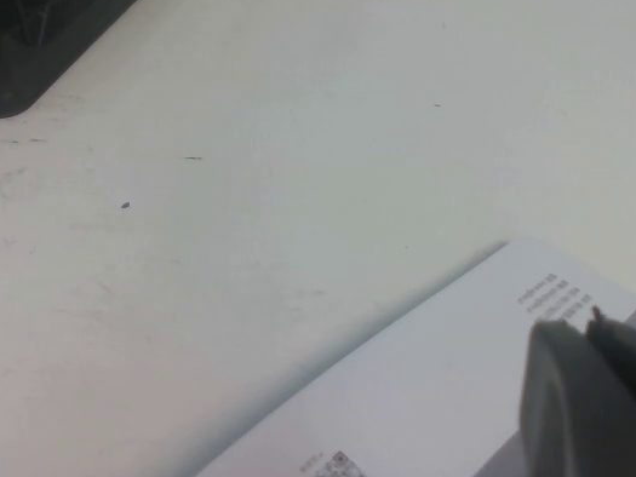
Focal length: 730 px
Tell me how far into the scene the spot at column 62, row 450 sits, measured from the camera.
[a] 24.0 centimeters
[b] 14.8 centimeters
a

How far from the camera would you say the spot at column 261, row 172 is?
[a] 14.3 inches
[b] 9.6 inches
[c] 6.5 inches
a

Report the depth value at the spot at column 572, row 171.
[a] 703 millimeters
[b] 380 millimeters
b

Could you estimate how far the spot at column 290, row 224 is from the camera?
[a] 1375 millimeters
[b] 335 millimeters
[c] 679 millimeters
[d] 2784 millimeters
b

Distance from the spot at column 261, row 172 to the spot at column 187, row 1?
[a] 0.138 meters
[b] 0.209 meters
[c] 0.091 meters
b

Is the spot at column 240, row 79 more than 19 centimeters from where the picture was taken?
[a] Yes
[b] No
a

